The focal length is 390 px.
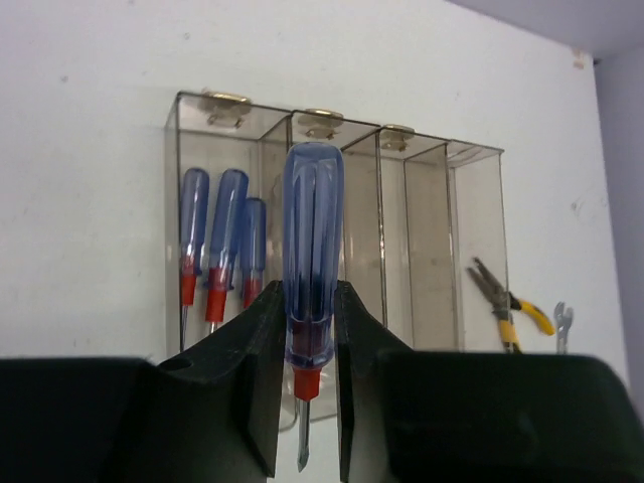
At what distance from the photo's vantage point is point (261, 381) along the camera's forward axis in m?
0.092

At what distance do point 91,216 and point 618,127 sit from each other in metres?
0.765

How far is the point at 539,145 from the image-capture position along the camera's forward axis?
1.749 ft

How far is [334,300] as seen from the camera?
129 millimetres

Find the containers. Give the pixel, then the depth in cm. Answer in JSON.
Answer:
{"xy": [423, 231], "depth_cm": 41.3}

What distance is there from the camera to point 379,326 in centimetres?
9.8

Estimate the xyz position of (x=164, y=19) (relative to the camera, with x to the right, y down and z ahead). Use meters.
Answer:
(-0.124, -0.176, 0.301)

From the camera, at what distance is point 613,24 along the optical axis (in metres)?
0.553

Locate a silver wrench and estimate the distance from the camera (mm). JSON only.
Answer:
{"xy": [560, 322], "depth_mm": 523}

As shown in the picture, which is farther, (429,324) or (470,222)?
(470,222)

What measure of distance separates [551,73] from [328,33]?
0.379 m

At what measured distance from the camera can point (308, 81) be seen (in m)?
0.360

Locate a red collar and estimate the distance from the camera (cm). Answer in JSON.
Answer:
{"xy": [307, 383], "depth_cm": 14.4}

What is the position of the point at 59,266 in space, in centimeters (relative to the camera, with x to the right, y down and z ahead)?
(-17.3, 1.3, 25.5)

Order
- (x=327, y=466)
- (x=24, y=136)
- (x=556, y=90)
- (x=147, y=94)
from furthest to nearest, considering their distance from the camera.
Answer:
(x=556, y=90), (x=327, y=466), (x=147, y=94), (x=24, y=136)

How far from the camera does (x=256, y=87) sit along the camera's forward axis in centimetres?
33.4

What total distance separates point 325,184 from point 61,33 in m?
0.260

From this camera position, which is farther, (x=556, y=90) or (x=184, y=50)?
(x=556, y=90)

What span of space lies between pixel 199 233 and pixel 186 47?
0.499 feet

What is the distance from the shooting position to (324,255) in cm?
13.4
